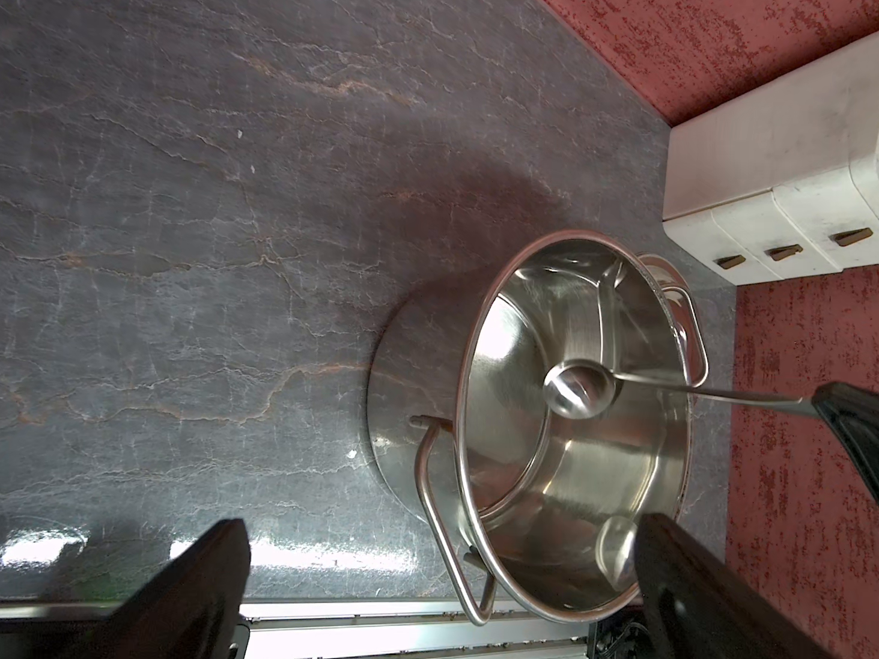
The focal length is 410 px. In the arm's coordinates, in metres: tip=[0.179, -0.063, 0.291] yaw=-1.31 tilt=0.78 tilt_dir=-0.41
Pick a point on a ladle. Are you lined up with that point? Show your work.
Ladle: at (582, 389)
Spot straight below the gripper: (261, 408)
Gap right in the picture ≈ 0.315 m
Gap up in the picture ≈ 0.004 m
Picture right, in the arm's axes = (cos(yaw), sin(yaw)) = (cos(-1.31), sin(-1.31)) = (0.258, -0.966)
Picture up, in the arm's axes = (-sin(yaw), cos(yaw)) = (0.966, 0.258)
Move = gap right × picture right + gap up × picture up = 0.315 × (0.258, -0.966) + 0.004 × (0.966, 0.258) = (0.085, -0.303) m
Target = tip + move = (0.179, -0.063) + (0.085, -0.303) = (0.264, -0.366) m
Length of the move = √(0.085² + (-0.303)²) = 0.315 m
Lined up (within 0.02 m)? 0.315 ≥ 0.02, so no
